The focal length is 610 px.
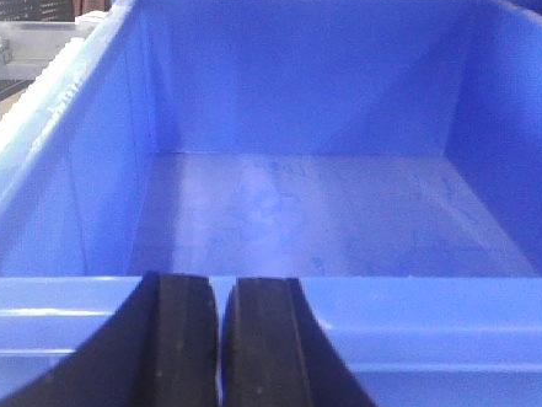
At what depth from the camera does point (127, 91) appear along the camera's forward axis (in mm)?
458

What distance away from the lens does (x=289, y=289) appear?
109 millimetres

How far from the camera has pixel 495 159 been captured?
1.805 ft

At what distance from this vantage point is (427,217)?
1.796 feet

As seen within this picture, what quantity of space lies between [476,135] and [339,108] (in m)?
0.13

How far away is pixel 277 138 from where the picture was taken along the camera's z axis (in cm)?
63.1

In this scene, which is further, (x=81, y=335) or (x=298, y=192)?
(x=298, y=192)

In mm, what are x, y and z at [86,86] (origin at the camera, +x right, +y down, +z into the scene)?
(-102, -65, 326)

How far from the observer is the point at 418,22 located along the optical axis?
1.951 feet

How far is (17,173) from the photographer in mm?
223

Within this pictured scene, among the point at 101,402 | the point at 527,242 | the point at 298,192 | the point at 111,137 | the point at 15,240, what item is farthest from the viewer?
the point at 298,192

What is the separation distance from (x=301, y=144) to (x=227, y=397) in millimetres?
561

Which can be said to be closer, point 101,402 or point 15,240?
point 101,402

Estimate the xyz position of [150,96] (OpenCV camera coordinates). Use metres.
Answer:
(-0.119, -0.106, 0.586)

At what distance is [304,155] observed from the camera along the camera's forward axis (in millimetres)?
640

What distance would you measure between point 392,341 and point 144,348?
9.1cm

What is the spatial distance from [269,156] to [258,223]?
0.431 feet

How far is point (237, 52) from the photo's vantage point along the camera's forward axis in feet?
1.93

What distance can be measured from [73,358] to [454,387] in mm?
128

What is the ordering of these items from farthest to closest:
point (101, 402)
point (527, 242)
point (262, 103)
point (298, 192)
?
1. point (262, 103)
2. point (298, 192)
3. point (527, 242)
4. point (101, 402)

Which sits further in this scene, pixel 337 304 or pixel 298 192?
pixel 298 192

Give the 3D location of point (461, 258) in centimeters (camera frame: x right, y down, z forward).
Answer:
(14.7, 4.3, 49.5)

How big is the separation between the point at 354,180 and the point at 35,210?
1.328ft
